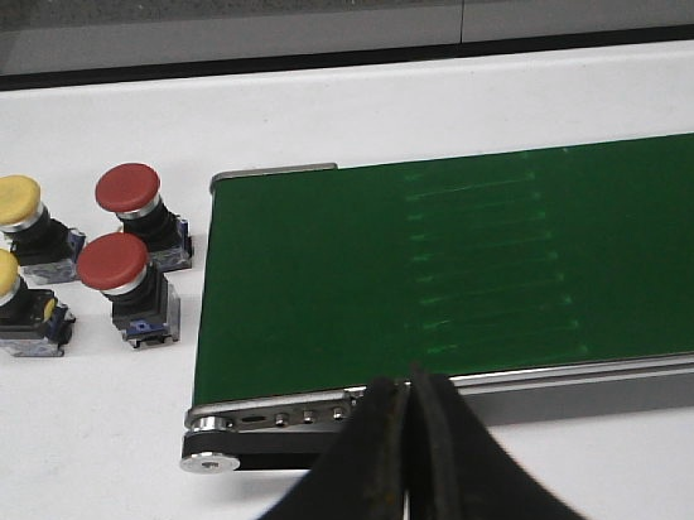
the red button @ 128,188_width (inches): 1.4
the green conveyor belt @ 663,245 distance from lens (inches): 13.8
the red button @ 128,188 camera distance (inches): 14.8
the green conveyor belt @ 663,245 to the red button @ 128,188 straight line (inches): 12.4
